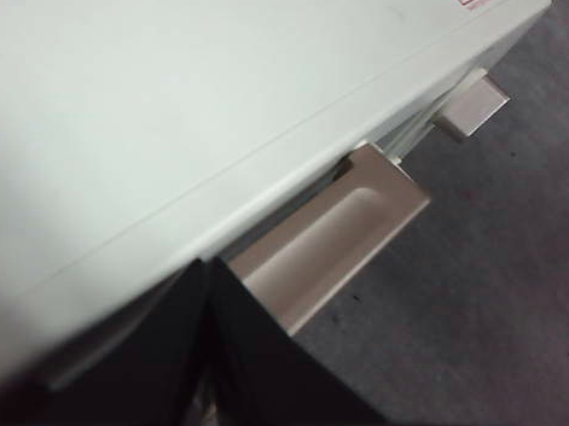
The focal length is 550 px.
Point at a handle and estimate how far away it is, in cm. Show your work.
Pixel: (334, 239)
Endpoints: (300, 206), (360, 267)
Size in pixels = √((360 − 300)² + (267 − 206)²) = 86 px
Physical size ≈ 2.2 cm
Distance = focal length × physical size ÷ size in pixels = 550 × 2.2 ÷ 86 = 14.1 cm
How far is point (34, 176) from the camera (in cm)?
12.3
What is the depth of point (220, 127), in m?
0.145
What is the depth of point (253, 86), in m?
0.158
